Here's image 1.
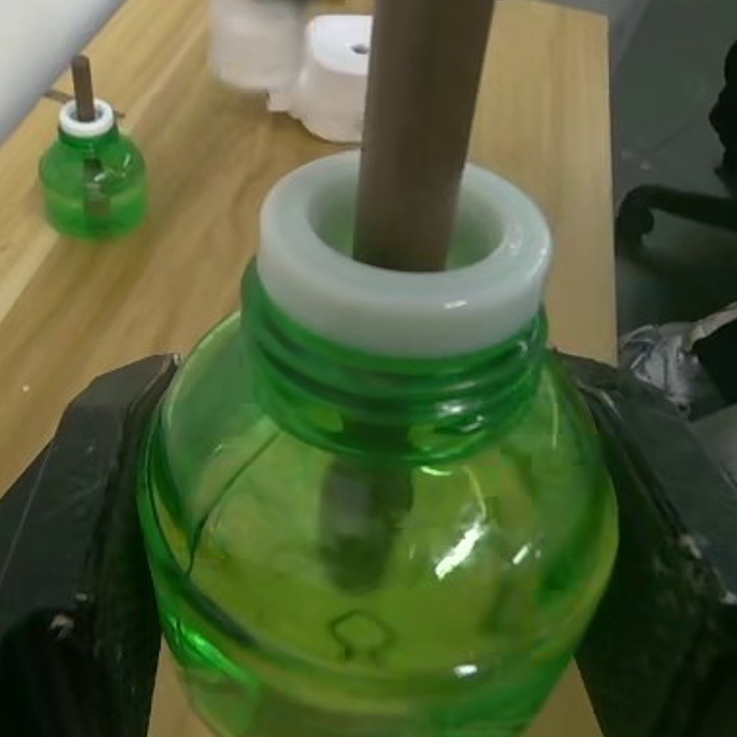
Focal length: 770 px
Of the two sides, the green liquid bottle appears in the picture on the left.
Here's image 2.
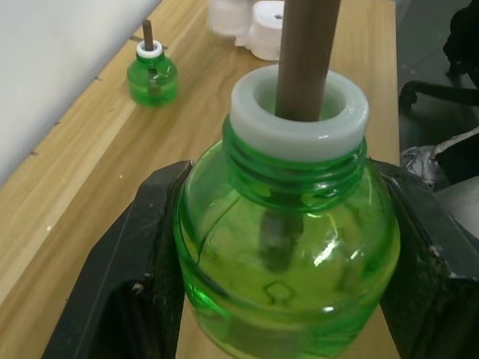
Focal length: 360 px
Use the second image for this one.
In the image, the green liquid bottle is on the left.
